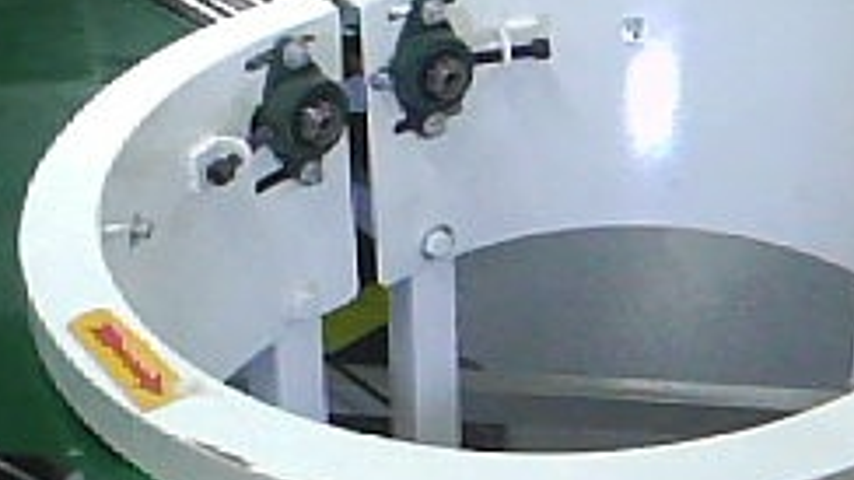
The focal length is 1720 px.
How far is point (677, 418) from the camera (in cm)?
181.0
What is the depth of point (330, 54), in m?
1.146
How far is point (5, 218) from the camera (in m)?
0.991
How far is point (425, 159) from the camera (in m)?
1.246
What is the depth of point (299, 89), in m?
1.106
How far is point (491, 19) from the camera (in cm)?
122.6
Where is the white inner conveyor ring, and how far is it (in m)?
(208, 215), 1.092 m
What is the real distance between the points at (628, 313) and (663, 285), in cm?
10.6
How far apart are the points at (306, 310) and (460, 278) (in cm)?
14.1
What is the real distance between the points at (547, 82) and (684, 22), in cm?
11.0
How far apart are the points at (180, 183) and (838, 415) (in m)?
0.471
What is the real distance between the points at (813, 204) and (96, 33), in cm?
52.9
